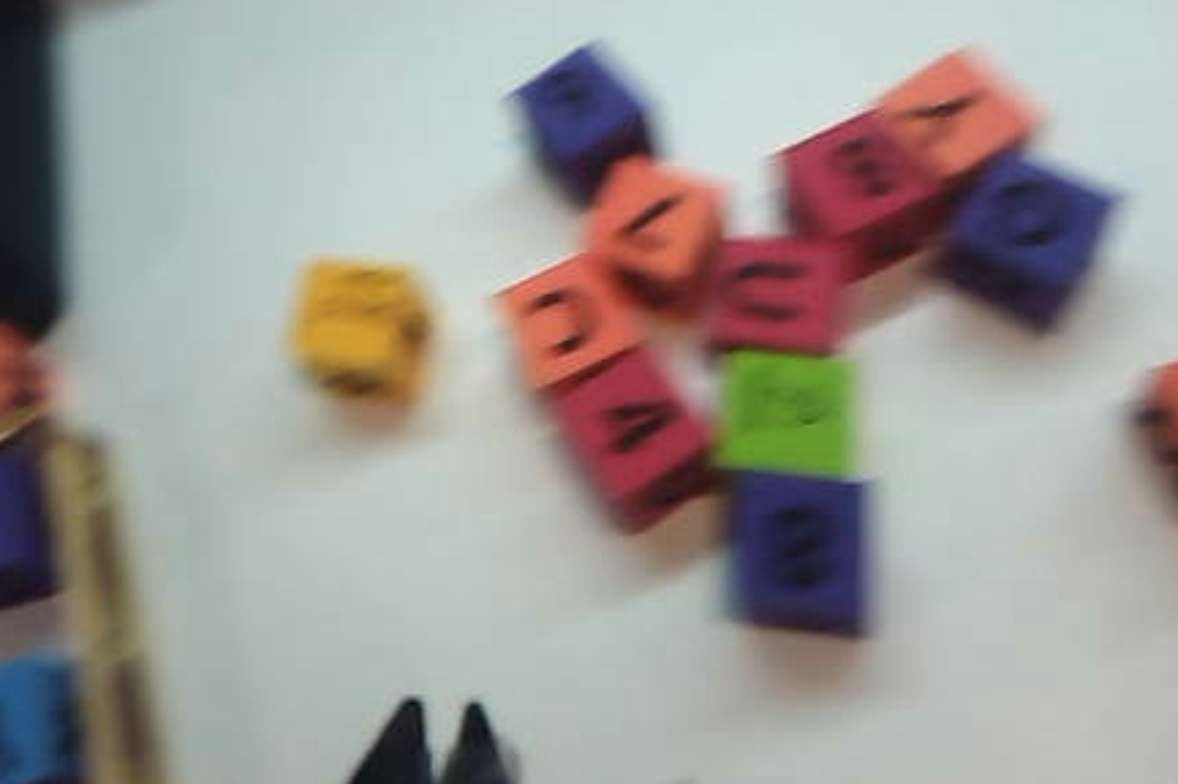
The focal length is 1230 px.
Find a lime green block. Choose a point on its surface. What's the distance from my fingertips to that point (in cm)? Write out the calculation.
Where the fingertips would meet: at (438, 751), depth ≈ 9.5 cm
Lime green block: at (787, 415), depth ≈ 48.8 cm
Ahead = object depth - fingertip depth = 48.8 - 9.5 = 39.3 cm
Right of the fingertips ≈ 10.0 cm
Down from the fingertips ≈ 2.5 cm
Straight-line distance = √(ahead² + right² + down²) = √(39.3² + 10.0² + 2.5²) = 40.6 cm
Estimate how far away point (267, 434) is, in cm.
58.5
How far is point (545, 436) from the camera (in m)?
0.558
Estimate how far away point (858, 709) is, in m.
0.478
